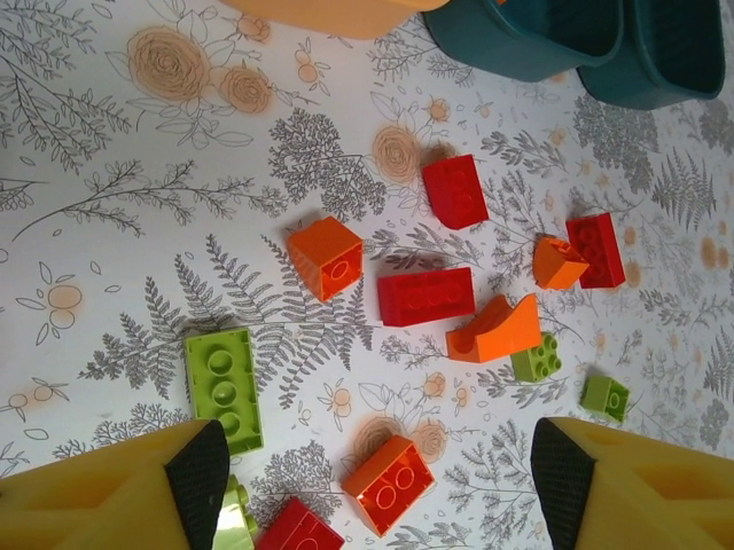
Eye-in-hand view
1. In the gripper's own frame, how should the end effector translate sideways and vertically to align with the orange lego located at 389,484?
0.3 inches to the right, then 6.1 inches down.
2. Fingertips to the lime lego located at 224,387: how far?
6.1 inches.
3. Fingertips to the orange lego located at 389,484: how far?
7.6 inches.
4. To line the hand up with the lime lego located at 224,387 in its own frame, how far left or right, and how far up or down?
3.0 inches to the left, then 3.1 inches down.
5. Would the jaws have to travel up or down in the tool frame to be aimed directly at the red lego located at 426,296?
Down.
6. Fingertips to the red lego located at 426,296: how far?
7.7 inches.
